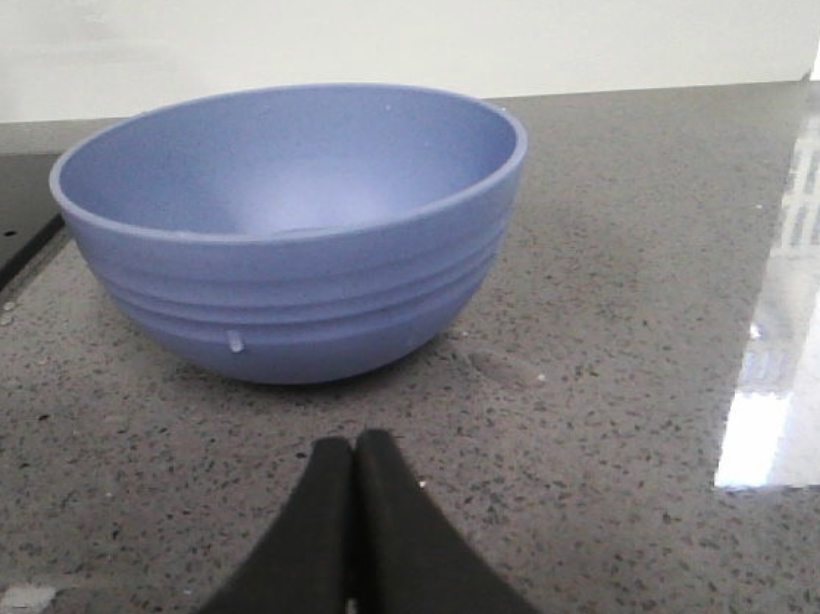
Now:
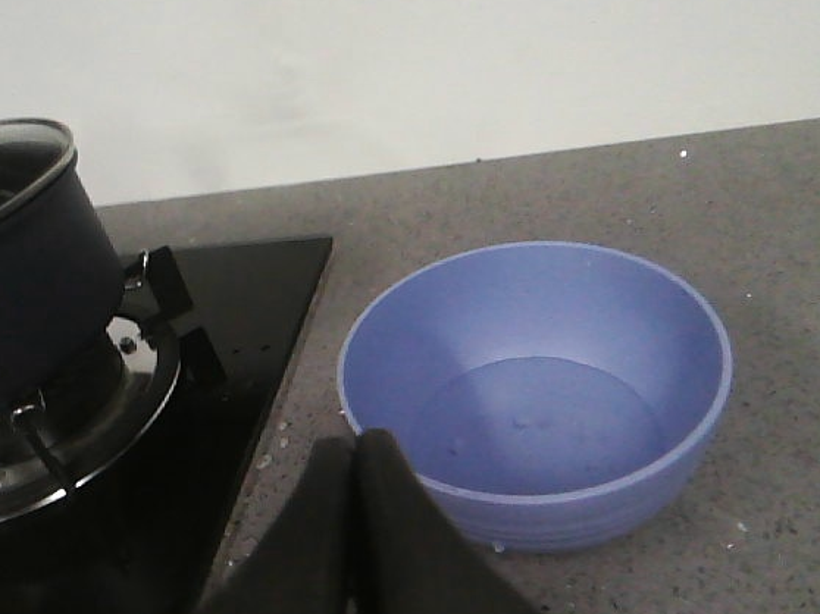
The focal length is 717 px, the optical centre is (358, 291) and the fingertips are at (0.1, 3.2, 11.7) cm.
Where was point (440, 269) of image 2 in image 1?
[218, 103]
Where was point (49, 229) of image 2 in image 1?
out of view
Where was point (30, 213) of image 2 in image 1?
out of view
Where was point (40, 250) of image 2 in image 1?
out of view
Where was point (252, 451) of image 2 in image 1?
out of view
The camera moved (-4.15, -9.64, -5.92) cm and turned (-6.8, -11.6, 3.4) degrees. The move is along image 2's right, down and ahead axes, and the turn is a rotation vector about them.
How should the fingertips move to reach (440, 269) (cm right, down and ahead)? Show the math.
Same point in image 1: (218, 103)
Lens distortion: small
Corrected for the turn = (218, 103) rotated by (6.8, 11.6, -3.4) degrees = (349, 18)
Shift in y = 18 - 269 = -251 px
Pixels from centre = 18 - 291 = -273 px
Depth = (focal length × move down - pixels from centre × move ahead) / shift = (717 × (-9.64) - (-273) × (-5.92)) / (-251) = (-6911.88 - 1616.16) / (-251) = -8528.04 / (-251) = 34.0 cm
Right of the camera = (x - centre x) × depth / focal length = (440 - 358) × 34.0 / 717 = 3.9 cm
Down from the camera = (y - centre y) × depth / focal length = (269 - 291) × 34.0 / 717 = -1.0 cm
From the fingertips = (right, down, depth) - fingertips = (3.9, -1.0, 34.0) - (0.1, 3.2, 11.7) = (3.8, -4.2, 22.3) cm
Between the fingers? no
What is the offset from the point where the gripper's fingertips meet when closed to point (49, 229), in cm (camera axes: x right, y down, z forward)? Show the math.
Same point in image 1: out of view, so can't triangulate
Depth ≈ 33.1 cm
Right of the camera ≈ -14.1 cm
Down from the camera ≈ -2.8 cm
From the fingertips = (right, down, depth) - fingertips = (-14.1, -2.8, 33.1) - (0.1, 3.2, 11.7) = (-14.2, -6.0, 21.4) cm
Between the fingers? no
